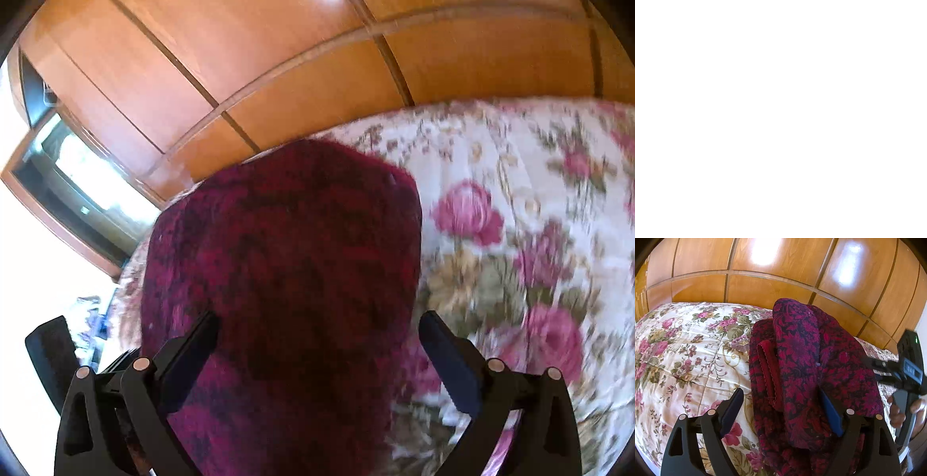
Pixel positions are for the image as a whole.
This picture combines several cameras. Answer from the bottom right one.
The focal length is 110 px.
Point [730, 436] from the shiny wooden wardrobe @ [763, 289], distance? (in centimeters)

approx. 49.1 cm

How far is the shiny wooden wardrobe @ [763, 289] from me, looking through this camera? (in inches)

approx. 15.9 in

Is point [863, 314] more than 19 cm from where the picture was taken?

yes

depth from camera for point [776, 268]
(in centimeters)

approx. 34.1 cm

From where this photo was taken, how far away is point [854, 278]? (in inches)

approx. 13.0 in

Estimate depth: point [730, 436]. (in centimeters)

approx. 11.0 cm

